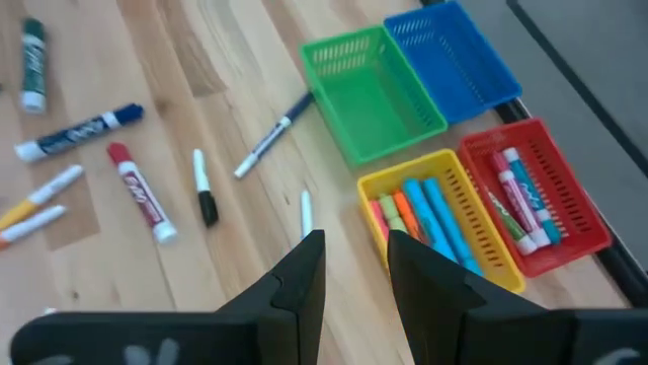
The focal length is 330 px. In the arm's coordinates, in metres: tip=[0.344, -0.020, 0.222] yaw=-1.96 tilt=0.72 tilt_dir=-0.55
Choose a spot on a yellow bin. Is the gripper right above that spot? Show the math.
Yellow bin: at (425, 217)
Where the gripper would land: (302, 282)
Offset right in the image ≈ 0.122 m
Offset up in the image ≈ 0.064 m
Image right, in the arm's axes = (cos(yaw), sin(yaw)) = (cos(-1.96), sin(-1.96)) = (-0.379, -0.925)
Image up, in the arm's axes = (-sin(yaw), cos(yaw)) = (0.925, -0.379)
Move = offset right * image right + offset up * image up = 0.122 * (-0.379, -0.925) + 0.064 * (0.925, -0.379) = (0.013, -0.137) m
Target = tip + move = (0.344, -0.020) + (0.013, -0.137) = (0.357, -0.157) m
Distance to move = sqrt(0.013^2 + (-0.137)^2) = 0.138 m
Lined up (within 0.02 m)? 0.138 >= 0.02, so no
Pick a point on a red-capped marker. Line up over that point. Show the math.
Red-capped marker: at (143, 199)
Where the gripper would land: (302, 282)
Offset right in the image ≈ -0.160 m
Offset up in the image ≈ 0.075 m
Image right, in the arm's axes = (cos(yaw), sin(yaw)) = (cos(-1.96), sin(-1.96)) = (-0.379, -0.925)
Image up, in the arm's axes = (-sin(yaw), cos(yaw)) = (0.925, -0.379)
Move = offset right * image right + offset up * image up = -0.160 * (-0.379, -0.925) + 0.075 * (0.925, -0.379) = (0.130, 0.120) m
Target = tip + move = (0.344, -0.020) + (0.130, 0.120) = (0.474, 0.100) m
Distance to move = sqrt(0.130^2 + 0.120^2) = 0.177 m
Lined up before moving (within 0.02 m)? 0.177 >= 0.02, so no
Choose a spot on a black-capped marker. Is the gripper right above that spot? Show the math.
Black-capped marker: at (204, 190)
Where the gripper would land: (302, 282)
Offset right in the image ≈ -0.105 m
Offset up in the image ≈ 0.090 m
Image right, in the arm's axes = (cos(yaw), sin(yaw)) = (cos(-1.96), sin(-1.96)) = (-0.379, -0.925)
Image up, in the arm's axes = (-sin(yaw), cos(yaw)) = (0.925, -0.379)
Move = offset right * image right + offset up * image up = -0.105 * (-0.379, -0.925) + 0.090 * (0.925, -0.379) = (0.123, 0.063) m
Target = tip + move = (0.344, -0.020) + (0.123, 0.063) = (0.467, 0.043) m
Distance to move = sqrt(0.123^2 + 0.063^2) = 0.138 m
Lined up (within 0.02 m)? 0.138 >= 0.02, so no
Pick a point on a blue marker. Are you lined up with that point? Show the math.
Blue marker: at (80, 133)
Where the gripper would land: (302, 282)
Offset right in the image ≈ -0.235 m
Offset up in the image ≈ 0.144 m
Image right, in the arm's axes = (cos(yaw), sin(yaw)) = (cos(-1.96), sin(-1.96)) = (-0.379, -0.925)
Image up, in the arm's axes = (-sin(yaw), cos(yaw)) = (0.925, -0.379)
Move = offset right * image right + offset up * image up = -0.235 * (-0.379, -0.925) + 0.144 * (0.925, -0.379) = (0.222, 0.163) m
Target = tip + move = (0.344, -0.020) + (0.222, 0.163) = (0.566, 0.143) m
Distance to move = sqrt(0.222^2 + 0.163^2) = 0.275 m
Lined up (within 0.02 m)? 0.275 >= 0.02, so no
